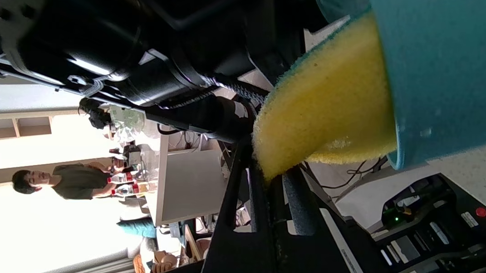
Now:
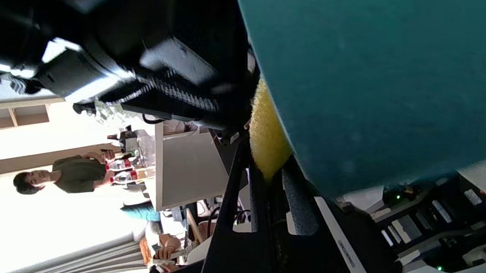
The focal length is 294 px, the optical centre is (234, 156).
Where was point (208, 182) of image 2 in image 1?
[207, 199]
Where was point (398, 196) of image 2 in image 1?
[396, 218]
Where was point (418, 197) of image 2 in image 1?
[416, 218]
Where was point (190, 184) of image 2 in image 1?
[190, 200]
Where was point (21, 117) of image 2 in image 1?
[23, 128]
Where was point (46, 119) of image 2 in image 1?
[48, 131]
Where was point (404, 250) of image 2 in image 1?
[403, 269]
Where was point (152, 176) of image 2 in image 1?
[153, 190]
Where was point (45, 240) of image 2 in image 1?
[38, 252]
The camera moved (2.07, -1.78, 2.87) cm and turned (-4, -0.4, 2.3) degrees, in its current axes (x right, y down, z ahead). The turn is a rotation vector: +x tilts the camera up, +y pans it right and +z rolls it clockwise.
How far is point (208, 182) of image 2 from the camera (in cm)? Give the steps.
In image 1: (207, 199)
Lens distortion: small
With the camera's turn undone = (207, 199) rotated by (4, 0.4, -2.3) degrees = (211, 179)
Parallax in x = 211 - 208 = 3 px, too small to triangulate
Depth by eye ~ 199.0 cm
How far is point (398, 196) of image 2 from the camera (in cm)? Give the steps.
In image 1: (396, 218)
Lens distortion: small
With the camera's turn undone = (396, 218) rotated by (4, 0.4, -2.3) degrees = (399, 191)
Parallax in y = 191 - 196 = -5 px, too small to triangulate
Depth by eye ~ 98.9 cm
